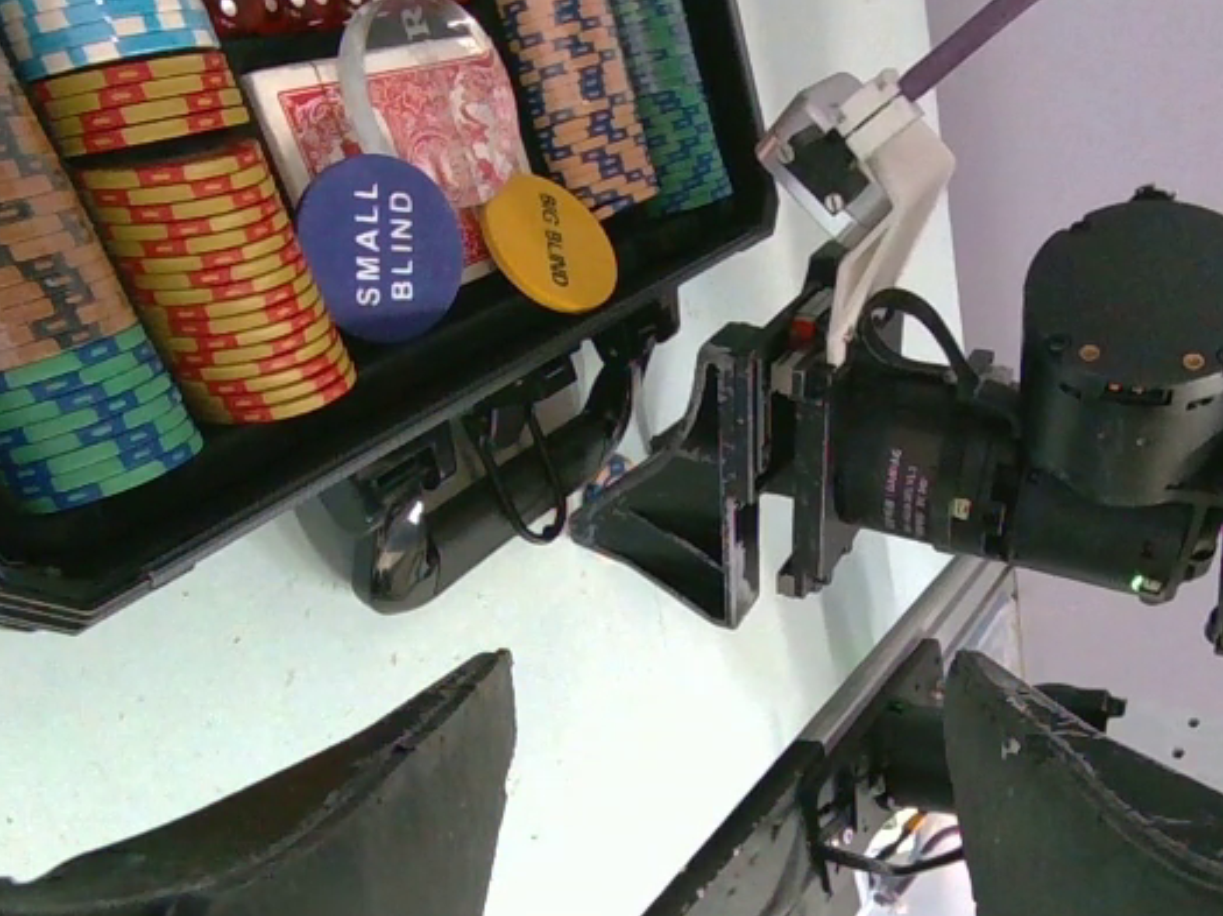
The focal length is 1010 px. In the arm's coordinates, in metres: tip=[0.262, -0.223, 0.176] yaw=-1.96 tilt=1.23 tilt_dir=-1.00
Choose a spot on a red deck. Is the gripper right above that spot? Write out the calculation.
Red deck: at (304, 122)
Going straight down, the gripper lands at: (124, 634)
Error right in the picture ≈ 0.027 m
Error up in the picture ≈ 0.128 m
Picture right, in the arm's axes = (cos(yaw), sin(yaw)) = (cos(-1.96), sin(-1.96)) = (-0.379, -0.925)
Picture up, in the arm's axes = (-sin(yaw), cos(yaw)) = (0.925, -0.379)
Move = error right · picture right + error up · picture up = 0.027 · (-0.379, -0.925) + 0.128 · (0.925, -0.379) = (0.108, -0.073) m
Goal = tip + move = (0.262, -0.223) + (0.108, -0.073) = (0.370, -0.296) m
Distance to move = √(0.108² + (-0.073)²) = 0.130 m
Lined up (within 0.02 m)? 0.130 ≥ 0.02, so no
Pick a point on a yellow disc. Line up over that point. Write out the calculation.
Yellow disc: at (546, 245)
Going straight down, the gripper lands at: (124, 634)
Error right in the picture ≈ 0.103 m
Error up in the picture ≈ 0.115 m
Picture right, in the arm's axes = (cos(yaw), sin(yaw)) = (cos(-1.96), sin(-1.96)) = (-0.379, -0.925)
Picture up, in the arm's axes = (-sin(yaw), cos(yaw)) = (0.925, -0.379)
Move = error right · picture right + error up · picture up = 0.103 · (-0.379, -0.925) + 0.115 · (0.925, -0.379) = (0.067, -0.139) m
Goal = tip + move = (0.262, -0.223) + (0.067, -0.139) = (0.329, -0.362) m
Distance to move = √(0.067² + (-0.139)²) = 0.154 m
Lined up to begin with (within 0.02 m)? 0.154 ≥ 0.02, so no
